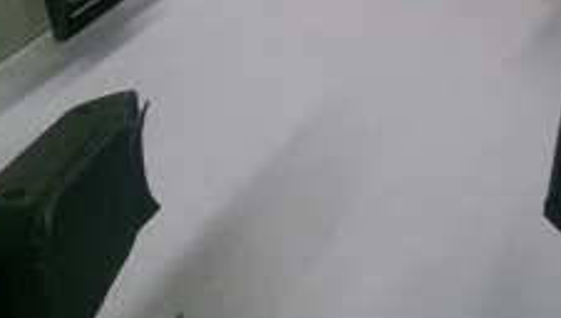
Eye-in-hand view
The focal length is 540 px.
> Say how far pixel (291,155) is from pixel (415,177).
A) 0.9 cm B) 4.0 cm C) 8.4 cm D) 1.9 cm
B
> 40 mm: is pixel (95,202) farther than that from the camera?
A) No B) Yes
B
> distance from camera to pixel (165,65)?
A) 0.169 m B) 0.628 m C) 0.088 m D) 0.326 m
A
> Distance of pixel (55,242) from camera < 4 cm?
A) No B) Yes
A
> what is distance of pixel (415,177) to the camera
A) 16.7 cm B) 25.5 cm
A
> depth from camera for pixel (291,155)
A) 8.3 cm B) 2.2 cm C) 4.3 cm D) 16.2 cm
D
